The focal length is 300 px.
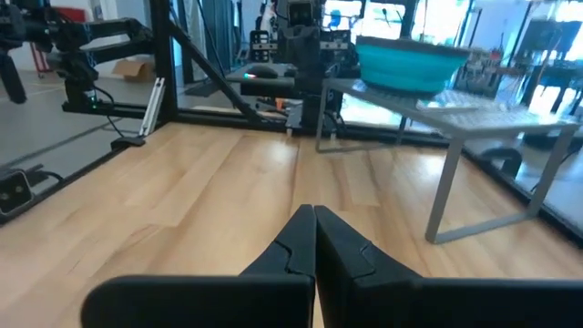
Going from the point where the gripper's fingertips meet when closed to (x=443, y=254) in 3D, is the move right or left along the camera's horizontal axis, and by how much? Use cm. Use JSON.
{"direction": "right", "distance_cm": 17.8}

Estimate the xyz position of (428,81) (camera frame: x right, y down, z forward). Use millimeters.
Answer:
(212, -128, 448)

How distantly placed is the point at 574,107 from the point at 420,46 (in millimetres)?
4668

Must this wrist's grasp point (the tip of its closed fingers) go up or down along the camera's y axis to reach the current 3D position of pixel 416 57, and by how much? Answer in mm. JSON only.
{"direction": "up", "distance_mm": 172}

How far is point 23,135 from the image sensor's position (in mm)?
2623

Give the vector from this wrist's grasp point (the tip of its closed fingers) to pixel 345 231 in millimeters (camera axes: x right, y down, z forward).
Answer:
(5, 0, -28)

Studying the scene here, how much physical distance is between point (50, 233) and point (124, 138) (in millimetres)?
302

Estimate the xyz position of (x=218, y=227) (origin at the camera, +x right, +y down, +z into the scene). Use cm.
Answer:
(-9.0, 7.7, 37.3)

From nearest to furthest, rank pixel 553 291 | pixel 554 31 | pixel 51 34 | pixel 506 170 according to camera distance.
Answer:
pixel 553 291 → pixel 506 170 → pixel 51 34 → pixel 554 31

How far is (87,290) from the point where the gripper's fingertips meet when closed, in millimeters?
272

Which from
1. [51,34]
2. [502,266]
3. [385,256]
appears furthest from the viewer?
[51,34]

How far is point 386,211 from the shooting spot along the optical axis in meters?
0.440

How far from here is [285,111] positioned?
893 mm

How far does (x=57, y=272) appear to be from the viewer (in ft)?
0.938

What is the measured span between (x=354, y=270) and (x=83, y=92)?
0.875 metres

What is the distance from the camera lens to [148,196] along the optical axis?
0.424 meters

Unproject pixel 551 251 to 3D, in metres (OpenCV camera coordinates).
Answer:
(0.342, 0.112, 0.382)

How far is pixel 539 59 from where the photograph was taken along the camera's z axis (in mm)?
3619

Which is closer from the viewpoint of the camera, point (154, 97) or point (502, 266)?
point (502, 266)

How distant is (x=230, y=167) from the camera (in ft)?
1.753

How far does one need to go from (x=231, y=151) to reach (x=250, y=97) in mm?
517

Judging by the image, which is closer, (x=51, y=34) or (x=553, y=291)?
(x=553, y=291)

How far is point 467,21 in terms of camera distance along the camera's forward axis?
4.100m

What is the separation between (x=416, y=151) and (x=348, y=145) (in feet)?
0.529

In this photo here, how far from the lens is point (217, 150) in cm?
60.1

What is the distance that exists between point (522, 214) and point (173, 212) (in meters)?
0.525

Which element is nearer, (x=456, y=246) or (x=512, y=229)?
(x=456, y=246)
